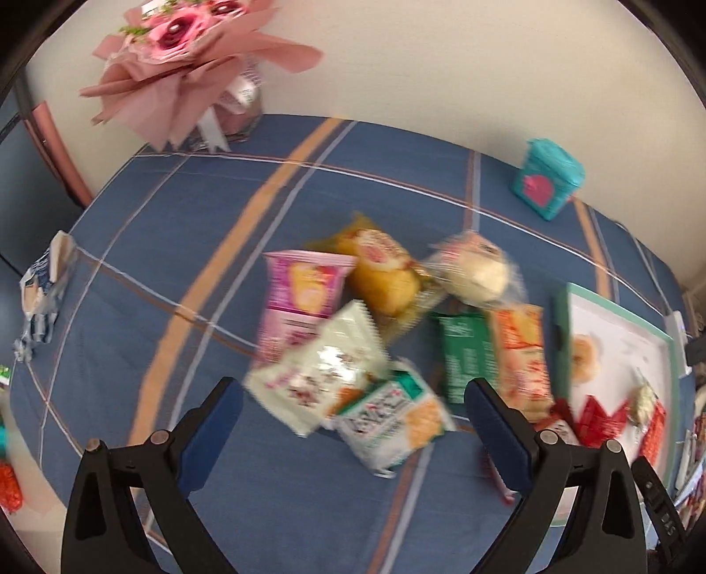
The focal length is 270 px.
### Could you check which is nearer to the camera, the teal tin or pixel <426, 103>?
teal tin

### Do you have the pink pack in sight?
Yes.

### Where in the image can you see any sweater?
No sweater visible.

